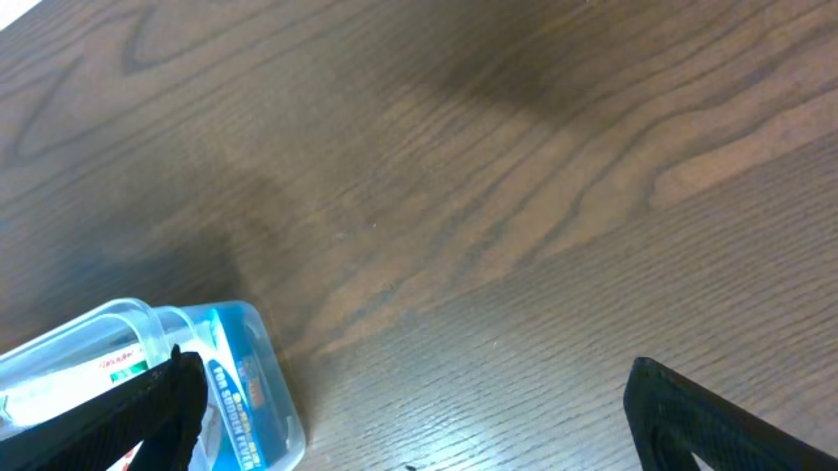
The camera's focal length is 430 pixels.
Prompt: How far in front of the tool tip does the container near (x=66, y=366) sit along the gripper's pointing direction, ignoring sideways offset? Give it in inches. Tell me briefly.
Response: About 3.9 inches.

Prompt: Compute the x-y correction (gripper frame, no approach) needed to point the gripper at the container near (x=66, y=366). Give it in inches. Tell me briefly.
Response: Move the gripper 7.2 inches left and 3.3 inches down.

